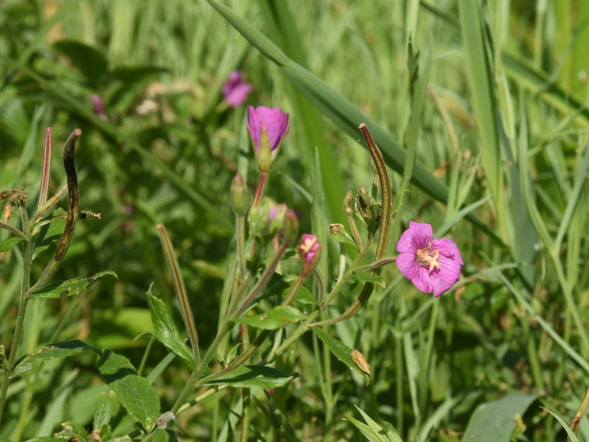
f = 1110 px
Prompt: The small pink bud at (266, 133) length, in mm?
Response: about 21 millimetres

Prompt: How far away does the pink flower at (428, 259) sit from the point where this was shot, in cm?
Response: about 37.5 centimetres

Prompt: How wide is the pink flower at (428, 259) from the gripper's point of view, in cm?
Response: about 2.5 centimetres

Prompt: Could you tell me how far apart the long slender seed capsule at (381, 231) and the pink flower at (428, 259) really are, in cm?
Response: about 2.5 centimetres

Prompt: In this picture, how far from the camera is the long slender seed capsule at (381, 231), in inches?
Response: about 14.1 inches

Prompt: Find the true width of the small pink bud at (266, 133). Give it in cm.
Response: about 1.2 centimetres

